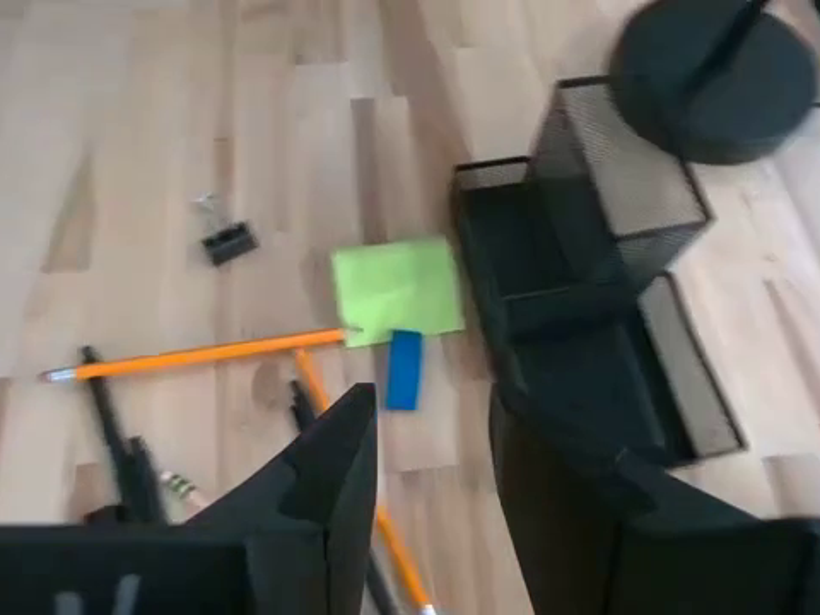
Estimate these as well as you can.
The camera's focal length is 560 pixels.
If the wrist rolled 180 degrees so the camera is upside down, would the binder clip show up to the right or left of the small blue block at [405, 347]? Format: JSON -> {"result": "right"}
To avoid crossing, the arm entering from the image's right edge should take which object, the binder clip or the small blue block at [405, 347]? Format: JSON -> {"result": "the small blue block"}
